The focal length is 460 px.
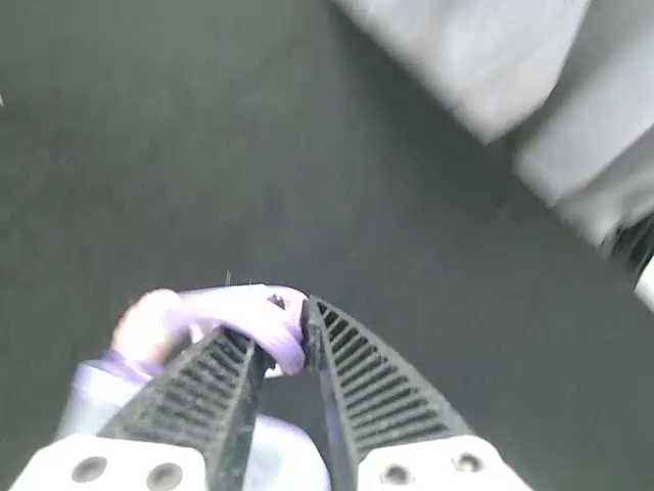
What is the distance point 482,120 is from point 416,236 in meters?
0.198

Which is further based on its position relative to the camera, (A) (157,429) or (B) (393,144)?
(B) (393,144)

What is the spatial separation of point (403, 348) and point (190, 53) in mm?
270

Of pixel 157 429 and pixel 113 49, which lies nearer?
pixel 157 429

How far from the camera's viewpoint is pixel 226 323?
0.119m

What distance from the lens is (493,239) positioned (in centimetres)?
34.8

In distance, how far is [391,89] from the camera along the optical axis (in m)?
0.379

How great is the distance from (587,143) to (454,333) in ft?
1.096

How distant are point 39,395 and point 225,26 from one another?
0.293 metres

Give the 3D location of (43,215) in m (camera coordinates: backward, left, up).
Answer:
(-0.302, 0.181, 0.017)

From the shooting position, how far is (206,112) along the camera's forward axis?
34.5 centimetres

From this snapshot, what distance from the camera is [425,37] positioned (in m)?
0.388

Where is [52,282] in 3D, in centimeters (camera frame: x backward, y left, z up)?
(-29.0, 16.8, -2.6)

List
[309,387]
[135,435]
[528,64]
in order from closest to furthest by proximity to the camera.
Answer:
[135,435] → [309,387] → [528,64]

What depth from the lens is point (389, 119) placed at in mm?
370

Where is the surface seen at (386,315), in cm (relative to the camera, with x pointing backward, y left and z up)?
(-31.6, -4.4, -5.1)

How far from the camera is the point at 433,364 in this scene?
31.0 cm

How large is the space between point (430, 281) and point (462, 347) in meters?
0.049

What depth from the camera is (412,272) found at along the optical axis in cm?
32.9

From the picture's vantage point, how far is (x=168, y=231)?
311 mm

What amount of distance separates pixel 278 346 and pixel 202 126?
0.856 feet

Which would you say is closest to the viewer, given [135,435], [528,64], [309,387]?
[135,435]
